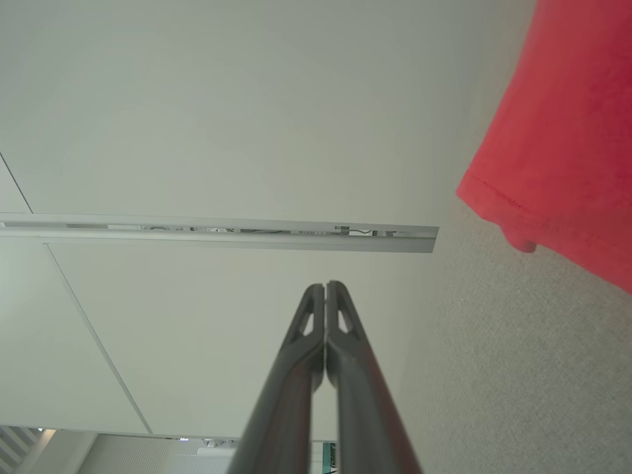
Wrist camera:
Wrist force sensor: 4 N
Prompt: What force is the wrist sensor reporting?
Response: The wrist sensor is reporting a force of 4 N.

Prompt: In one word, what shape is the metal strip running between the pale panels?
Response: Straight

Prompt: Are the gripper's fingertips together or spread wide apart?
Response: Close together

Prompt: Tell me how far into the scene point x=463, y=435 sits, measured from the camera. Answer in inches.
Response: about 11.6 in

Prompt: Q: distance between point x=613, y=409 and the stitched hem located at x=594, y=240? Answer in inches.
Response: about 3.7 in

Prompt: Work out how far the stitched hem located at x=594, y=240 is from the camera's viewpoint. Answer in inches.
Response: about 5.3 in

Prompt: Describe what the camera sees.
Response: A dark gripper points up from the bottom of the view, in front of large pale panels split by a long metal strip. A piece of bright red fabric is at the right edge, against a grey speckled surface. A small part of a room shows at the bottom left.

